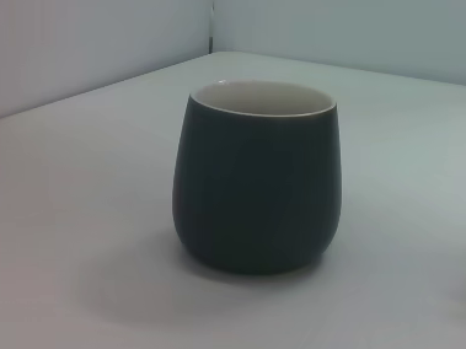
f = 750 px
Q1. Estimate how far from the lens the cup at pixel (257, 176) is.
A1. 0.376 meters

Q2. Tell me how wide the cup at pixel (257, 176) is.
A2. 0.089 meters

